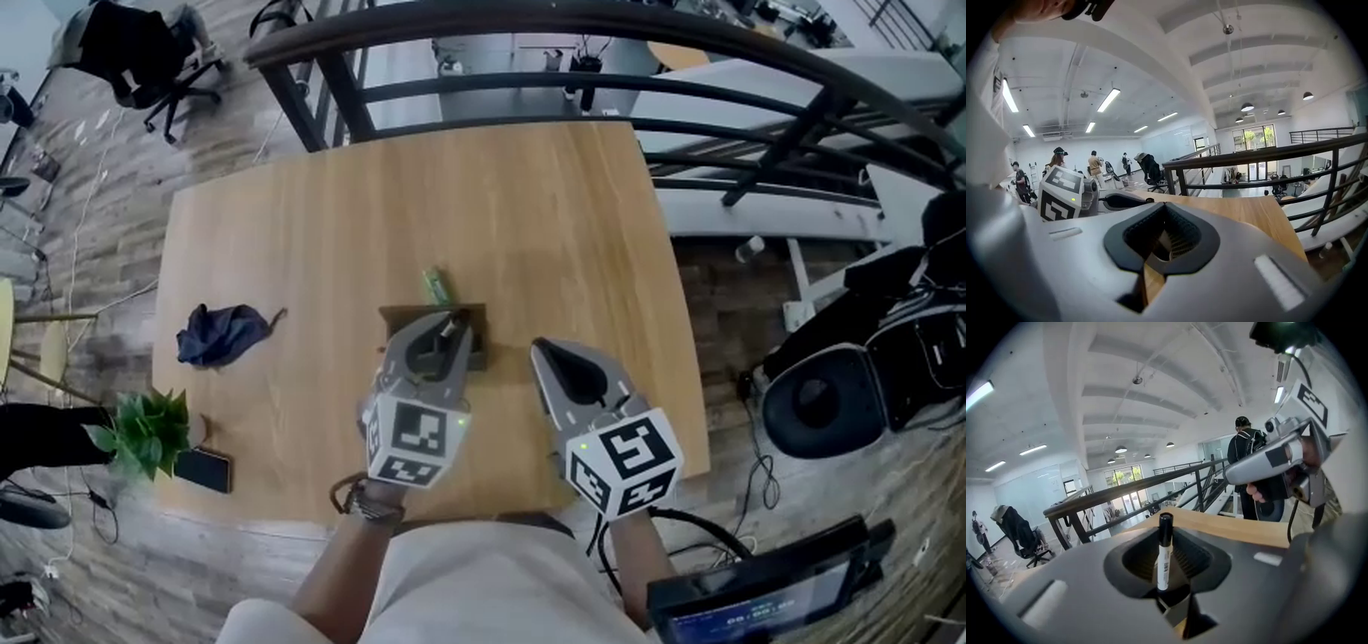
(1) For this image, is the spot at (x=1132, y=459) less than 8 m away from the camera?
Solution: yes
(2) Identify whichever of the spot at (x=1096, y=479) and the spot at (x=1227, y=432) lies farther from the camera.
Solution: spot at (x=1096, y=479)
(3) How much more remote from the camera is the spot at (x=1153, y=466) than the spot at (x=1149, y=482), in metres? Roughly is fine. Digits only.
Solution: 6.5
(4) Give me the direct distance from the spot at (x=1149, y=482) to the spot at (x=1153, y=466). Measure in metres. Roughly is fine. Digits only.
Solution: 6.6
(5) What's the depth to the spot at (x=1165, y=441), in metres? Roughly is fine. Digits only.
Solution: 6.1
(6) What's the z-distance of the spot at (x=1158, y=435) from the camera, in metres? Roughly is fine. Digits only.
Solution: 5.7
